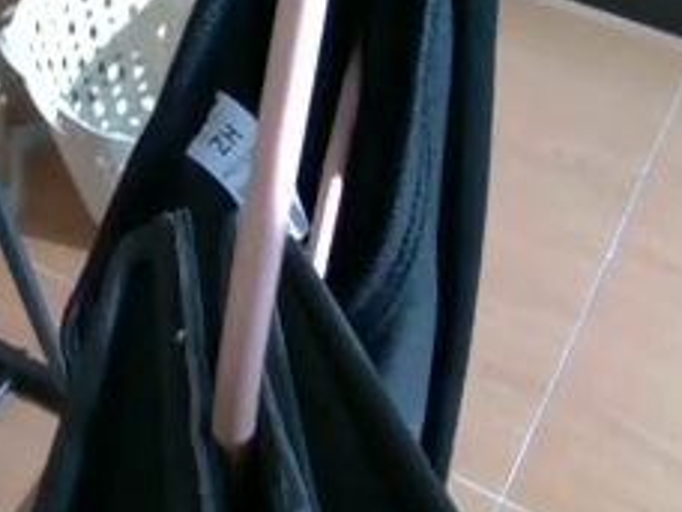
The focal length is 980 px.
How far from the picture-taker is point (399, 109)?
175mm

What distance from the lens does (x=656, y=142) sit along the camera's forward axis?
1521mm

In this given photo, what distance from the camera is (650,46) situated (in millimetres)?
1620

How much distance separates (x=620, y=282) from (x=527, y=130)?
273 mm

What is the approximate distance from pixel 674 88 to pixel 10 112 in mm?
975

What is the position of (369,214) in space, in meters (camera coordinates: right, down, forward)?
(0.004, -0.007, 0.181)

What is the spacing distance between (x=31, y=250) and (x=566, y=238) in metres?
0.738

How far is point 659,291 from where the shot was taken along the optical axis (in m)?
1.386

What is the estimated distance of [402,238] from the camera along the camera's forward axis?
182 millimetres

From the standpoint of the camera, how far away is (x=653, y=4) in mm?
1605

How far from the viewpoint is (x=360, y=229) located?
0.596 ft

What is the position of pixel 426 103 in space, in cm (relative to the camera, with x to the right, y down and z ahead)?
(1.4, -2.7, 17.9)

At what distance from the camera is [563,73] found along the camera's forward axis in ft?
5.188

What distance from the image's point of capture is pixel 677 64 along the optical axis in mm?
1604

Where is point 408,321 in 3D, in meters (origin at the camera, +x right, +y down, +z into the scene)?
(0.012, 0.013, 0.191)
